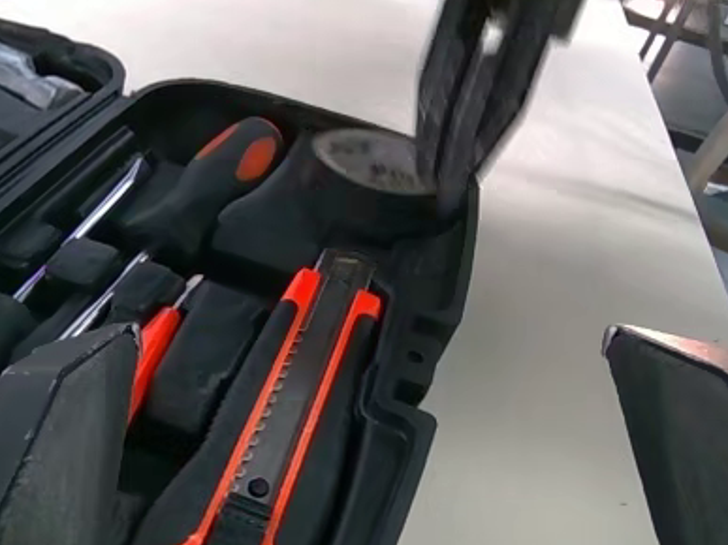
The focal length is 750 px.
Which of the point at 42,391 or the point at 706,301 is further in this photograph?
the point at 706,301

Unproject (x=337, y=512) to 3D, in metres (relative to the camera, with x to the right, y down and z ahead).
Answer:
(-0.006, 0.058, 0.176)

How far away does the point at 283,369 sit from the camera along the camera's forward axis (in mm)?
204

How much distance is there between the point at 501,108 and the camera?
23.8 cm

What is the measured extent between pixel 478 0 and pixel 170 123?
0.426 ft

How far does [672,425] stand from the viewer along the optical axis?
0.286 ft

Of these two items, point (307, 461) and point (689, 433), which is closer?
point (689, 433)

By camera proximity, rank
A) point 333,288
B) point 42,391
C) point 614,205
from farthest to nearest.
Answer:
point 614,205 > point 333,288 > point 42,391

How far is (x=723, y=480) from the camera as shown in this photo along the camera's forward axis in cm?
7.6

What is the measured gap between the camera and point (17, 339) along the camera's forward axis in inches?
7.89

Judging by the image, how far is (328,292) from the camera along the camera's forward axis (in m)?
0.230

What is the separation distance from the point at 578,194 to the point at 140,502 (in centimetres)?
23.8

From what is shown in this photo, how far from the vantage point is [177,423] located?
0.192 m

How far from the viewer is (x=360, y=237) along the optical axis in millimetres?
256

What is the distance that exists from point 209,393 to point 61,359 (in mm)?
122

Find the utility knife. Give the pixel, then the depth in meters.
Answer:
(260, 487), 0.174 meters

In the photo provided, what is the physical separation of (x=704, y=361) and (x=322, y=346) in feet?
0.458

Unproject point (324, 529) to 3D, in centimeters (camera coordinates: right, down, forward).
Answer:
(-0.9, 6.1, 17.2)
